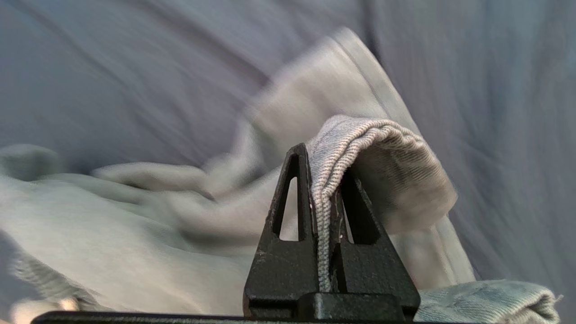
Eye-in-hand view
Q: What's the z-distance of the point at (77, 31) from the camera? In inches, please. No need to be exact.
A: 14 inches
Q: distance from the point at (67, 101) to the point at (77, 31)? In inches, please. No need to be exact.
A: 4 inches
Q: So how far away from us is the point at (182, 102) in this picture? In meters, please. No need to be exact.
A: 0.31 meters
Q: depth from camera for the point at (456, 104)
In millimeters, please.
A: 229 millimeters
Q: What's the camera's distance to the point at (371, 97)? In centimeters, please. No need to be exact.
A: 23 centimeters
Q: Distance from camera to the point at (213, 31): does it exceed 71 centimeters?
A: No
